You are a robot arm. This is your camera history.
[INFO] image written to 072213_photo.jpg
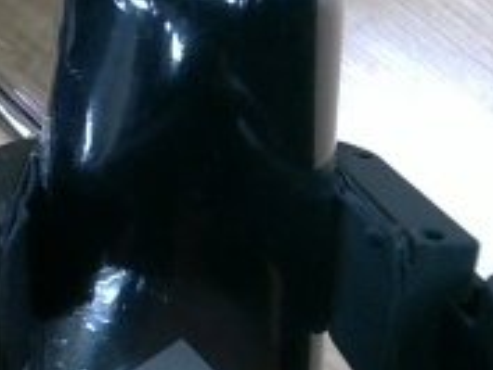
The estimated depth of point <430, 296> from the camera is 3 inches.
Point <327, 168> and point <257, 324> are 1 inch apart.
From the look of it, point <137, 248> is 3 inches from the camera.
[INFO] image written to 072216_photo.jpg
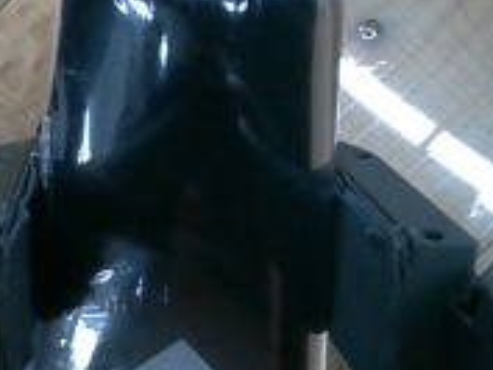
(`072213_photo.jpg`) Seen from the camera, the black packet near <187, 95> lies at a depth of 3 inches.
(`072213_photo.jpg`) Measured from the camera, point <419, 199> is 3 inches away.
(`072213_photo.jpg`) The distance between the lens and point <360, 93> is 9 inches.
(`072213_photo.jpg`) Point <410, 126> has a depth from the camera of 9 inches.
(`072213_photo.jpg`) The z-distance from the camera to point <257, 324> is 3 inches.
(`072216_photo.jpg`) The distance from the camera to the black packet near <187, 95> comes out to 3 inches.
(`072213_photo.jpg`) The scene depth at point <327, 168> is 3 inches.
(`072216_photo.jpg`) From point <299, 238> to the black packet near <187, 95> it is 1 inch.
